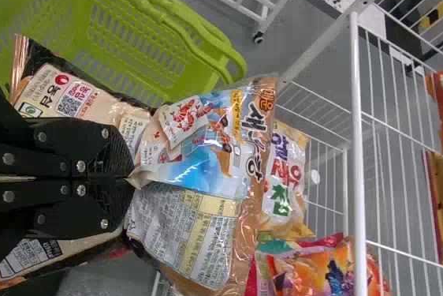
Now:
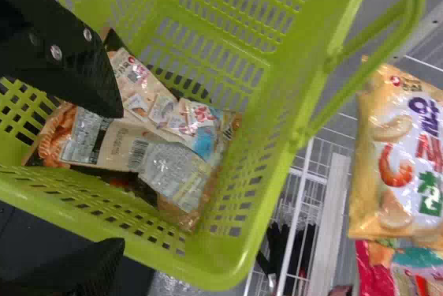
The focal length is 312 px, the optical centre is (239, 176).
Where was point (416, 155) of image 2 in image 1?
[271, 173]
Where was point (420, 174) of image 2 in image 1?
[273, 186]
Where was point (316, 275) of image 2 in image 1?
hidden
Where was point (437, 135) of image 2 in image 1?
[286, 159]
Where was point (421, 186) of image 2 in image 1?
[273, 195]
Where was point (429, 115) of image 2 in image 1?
[281, 145]
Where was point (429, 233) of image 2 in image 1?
[282, 228]
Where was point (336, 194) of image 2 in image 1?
hidden
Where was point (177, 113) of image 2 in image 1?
hidden
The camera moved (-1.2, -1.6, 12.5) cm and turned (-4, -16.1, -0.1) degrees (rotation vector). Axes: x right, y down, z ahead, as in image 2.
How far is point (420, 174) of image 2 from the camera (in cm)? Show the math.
Same point in image 1: (273, 186)
Lens distortion: small
With the camera's turn undone = (273, 186) rotated by (4, 16.1, 0.1) degrees = (367, 164)
Parallax in x = 367 - 420 = -53 px
Pixels from centre = 367 - 239 = 128 px
Depth = (focal length × move right - pixels from centre × move ahead) / parallax = (312 × (-1.2) - 128 × 12.5) / (-53) = (-374.4 - 1600) / (-53) = -1974.4 / (-53) = 37.3 cm
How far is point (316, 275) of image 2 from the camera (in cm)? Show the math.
Same point in image 1: hidden, so can't triangulate
Depth by eye ≈ 65.7 cm
